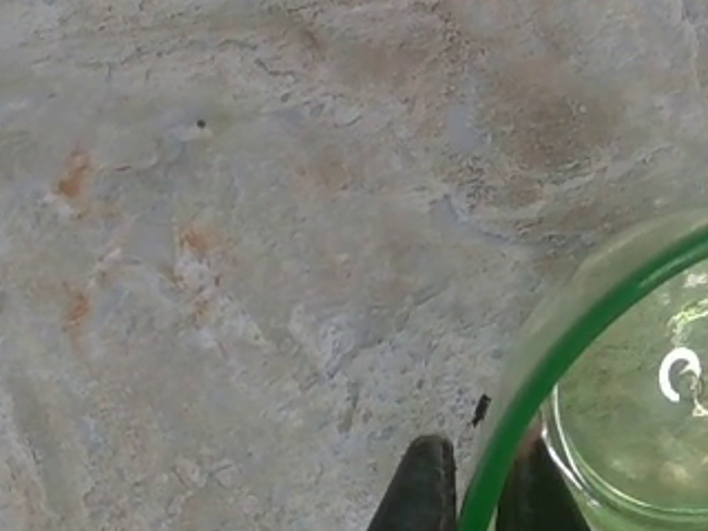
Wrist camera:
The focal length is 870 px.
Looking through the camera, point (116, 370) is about 182 mm away.
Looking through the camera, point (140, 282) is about 180 mm away.
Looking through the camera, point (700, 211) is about 160 mm away.
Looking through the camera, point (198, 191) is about 176 mm away.
